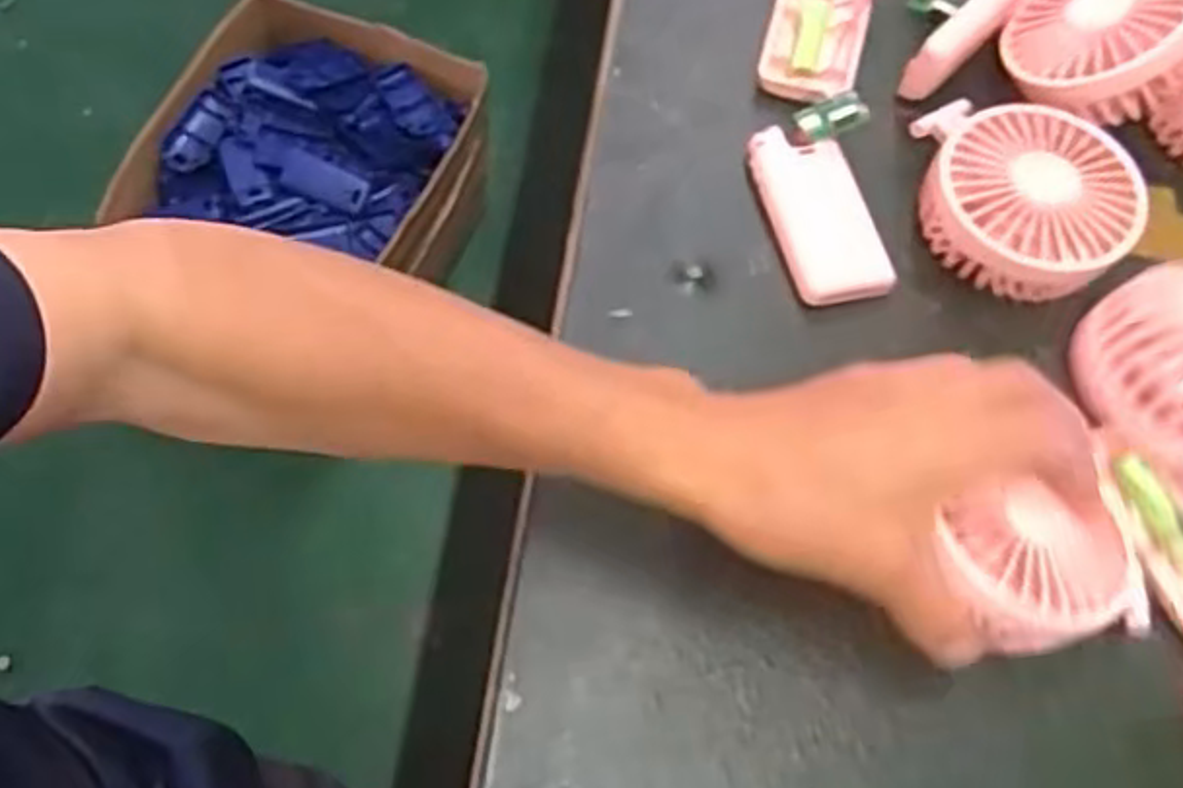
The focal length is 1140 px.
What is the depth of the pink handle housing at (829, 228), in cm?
53.3
